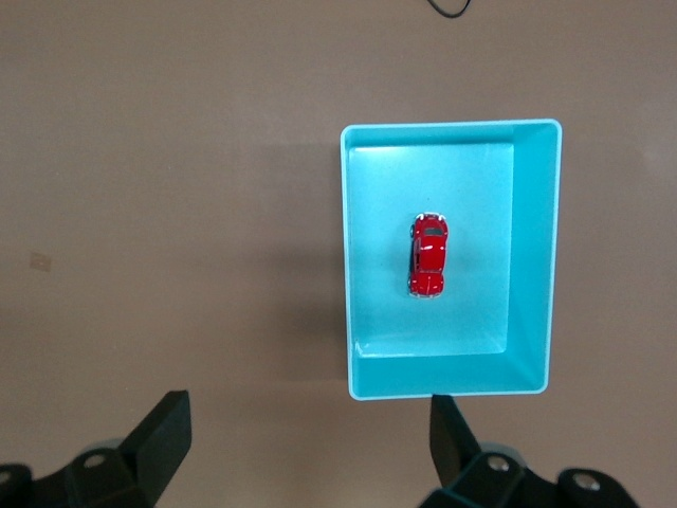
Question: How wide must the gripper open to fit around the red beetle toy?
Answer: 4.5 centimeters

